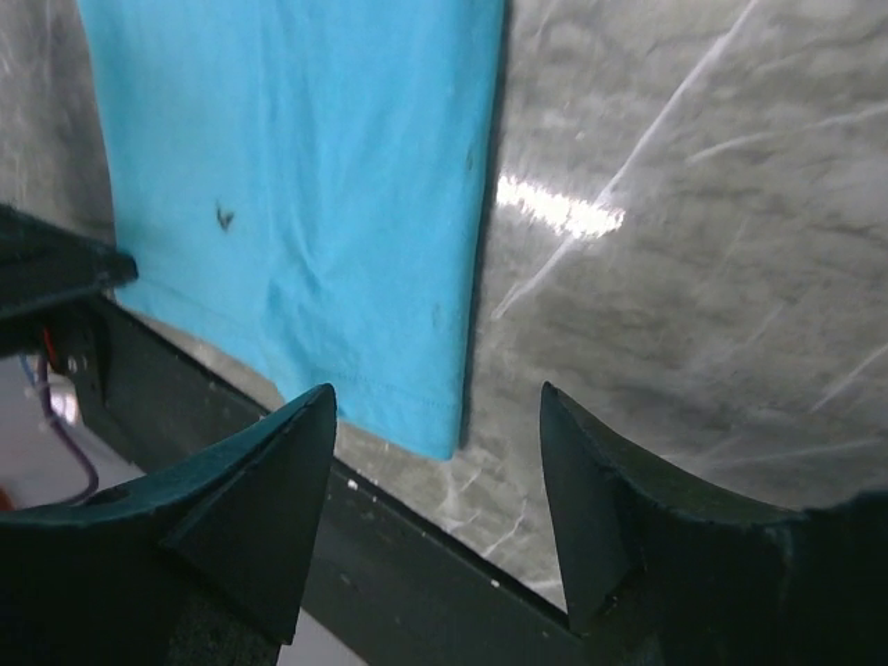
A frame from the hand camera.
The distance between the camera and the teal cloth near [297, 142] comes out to 20.8cm.
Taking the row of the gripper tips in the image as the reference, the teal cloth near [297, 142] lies above it.
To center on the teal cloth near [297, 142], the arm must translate left.
